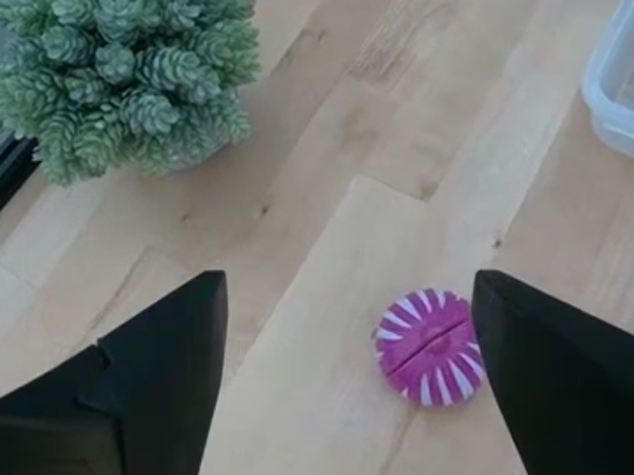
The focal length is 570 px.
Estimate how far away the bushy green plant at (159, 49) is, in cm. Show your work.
Real size ≈ 12.2 cm
Edges: (6, 49), (255, 49)
Size in pixels = 255 - 6 = 249 px
Distance = focal length * real size / size in pixels = 570 * 12.2 / 249 = 27.9 cm
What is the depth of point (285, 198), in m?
0.352
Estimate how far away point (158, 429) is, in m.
0.069
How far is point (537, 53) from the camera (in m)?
0.364
